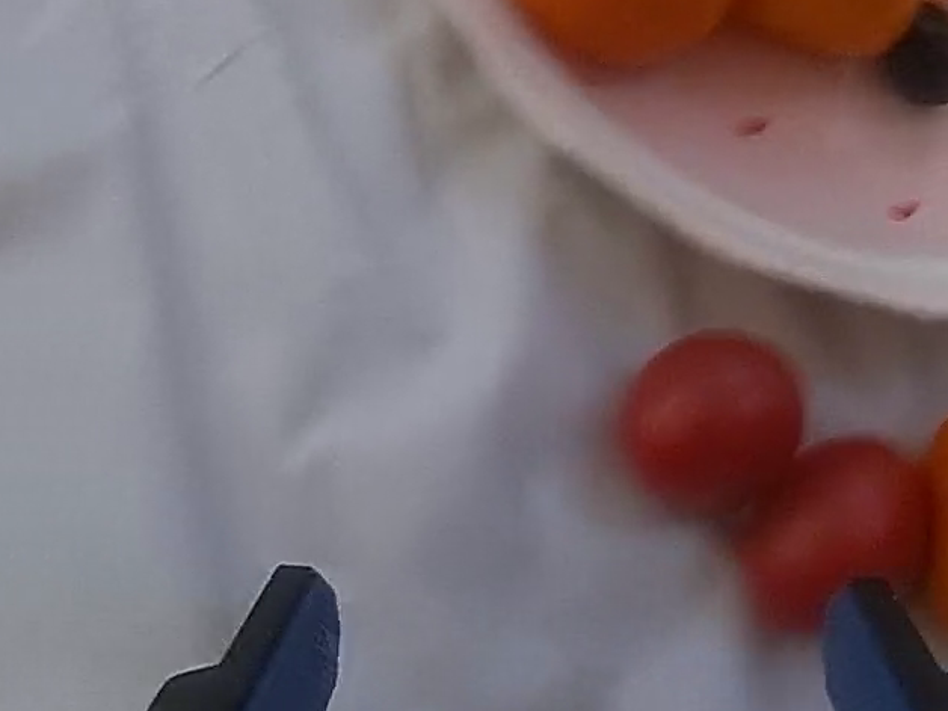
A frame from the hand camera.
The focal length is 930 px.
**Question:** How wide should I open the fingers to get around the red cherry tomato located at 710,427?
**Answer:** Approximately 3.2 cm.

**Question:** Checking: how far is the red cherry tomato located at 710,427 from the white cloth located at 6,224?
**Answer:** Best guess: 12.4 cm.

